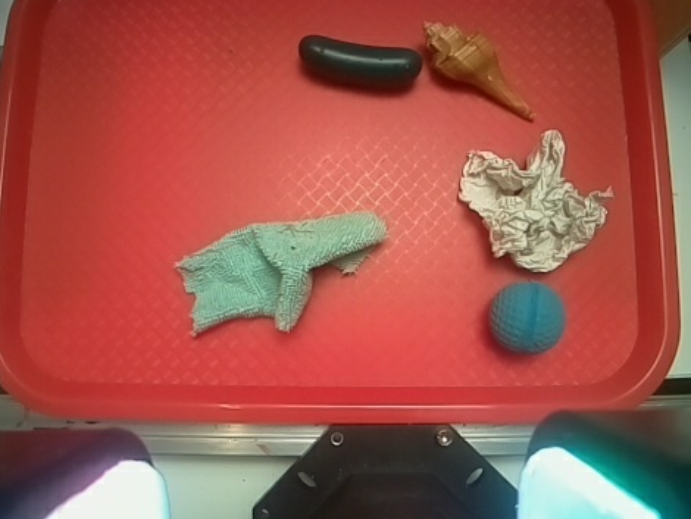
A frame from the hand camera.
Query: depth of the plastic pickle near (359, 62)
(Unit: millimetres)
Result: Approx. 278 millimetres.
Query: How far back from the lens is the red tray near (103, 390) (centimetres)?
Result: Approx. 27.5 centimetres.
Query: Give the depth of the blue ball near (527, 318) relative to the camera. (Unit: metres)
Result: Approx. 0.258 metres.
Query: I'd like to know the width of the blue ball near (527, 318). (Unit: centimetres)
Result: Approx. 4.0 centimetres.
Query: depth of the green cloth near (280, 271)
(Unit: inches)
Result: Approx. 10.7 inches.
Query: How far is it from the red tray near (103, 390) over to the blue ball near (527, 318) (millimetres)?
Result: Approx. 240 millimetres.
